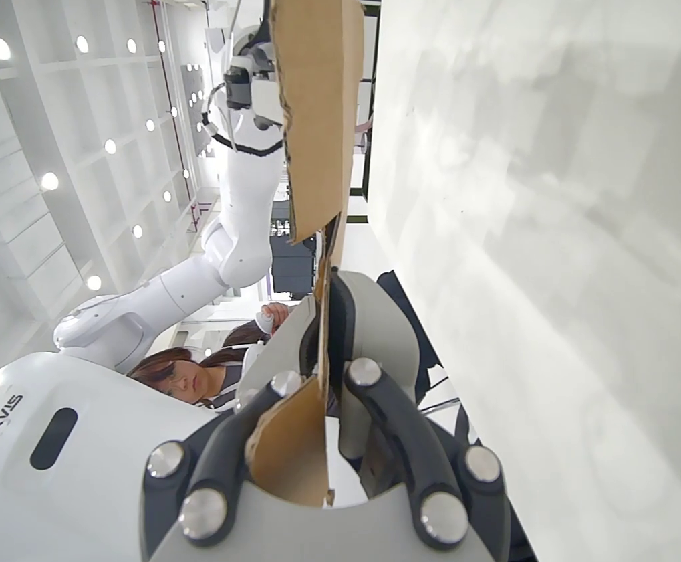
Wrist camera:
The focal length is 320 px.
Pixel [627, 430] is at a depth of 15.7 centimetres.
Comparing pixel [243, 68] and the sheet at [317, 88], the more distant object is pixel [243, 68].
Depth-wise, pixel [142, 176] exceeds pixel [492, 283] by 555.4 centimetres.
